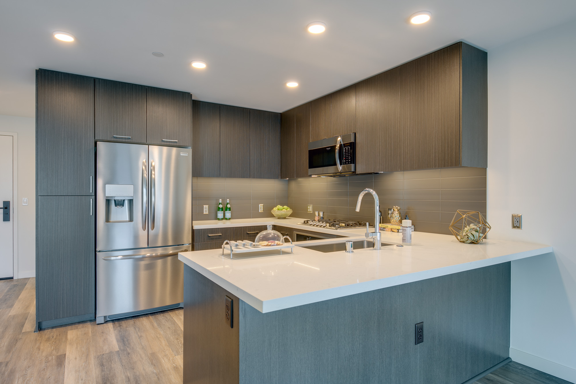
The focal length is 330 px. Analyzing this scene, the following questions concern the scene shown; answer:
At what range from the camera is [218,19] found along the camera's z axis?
6.73 ft

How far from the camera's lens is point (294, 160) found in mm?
4141

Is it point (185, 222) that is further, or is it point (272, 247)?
point (185, 222)

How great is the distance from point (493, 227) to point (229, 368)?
2.16 meters

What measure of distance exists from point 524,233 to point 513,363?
93cm

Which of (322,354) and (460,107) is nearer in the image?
(322,354)

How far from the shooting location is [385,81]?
2.88 m

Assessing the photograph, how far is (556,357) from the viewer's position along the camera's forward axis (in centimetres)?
216

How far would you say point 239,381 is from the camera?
125 centimetres

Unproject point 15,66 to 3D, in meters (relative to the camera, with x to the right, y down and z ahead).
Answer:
(-2.32, -1.06, 2.80)

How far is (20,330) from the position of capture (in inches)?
112

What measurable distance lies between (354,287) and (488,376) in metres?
1.58

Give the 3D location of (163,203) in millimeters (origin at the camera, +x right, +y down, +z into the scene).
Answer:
(-1242, 113, 3287)

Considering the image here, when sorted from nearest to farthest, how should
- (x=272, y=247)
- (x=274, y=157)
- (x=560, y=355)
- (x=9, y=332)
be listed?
(x=272, y=247) < (x=560, y=355) < (x=9, y=332) < (x=274, y=157)

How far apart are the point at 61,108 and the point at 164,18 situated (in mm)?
1553

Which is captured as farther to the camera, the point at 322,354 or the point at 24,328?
the point at 24,328

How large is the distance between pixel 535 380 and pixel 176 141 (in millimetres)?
3494

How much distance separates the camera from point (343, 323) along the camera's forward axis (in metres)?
1.50

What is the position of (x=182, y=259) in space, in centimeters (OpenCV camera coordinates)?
(-57, 37, 179)

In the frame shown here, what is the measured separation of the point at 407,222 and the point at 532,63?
55.1 inches

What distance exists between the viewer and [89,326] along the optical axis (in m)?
2.96

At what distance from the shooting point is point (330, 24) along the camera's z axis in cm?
210

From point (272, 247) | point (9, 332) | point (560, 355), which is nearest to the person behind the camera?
point (272, 247)
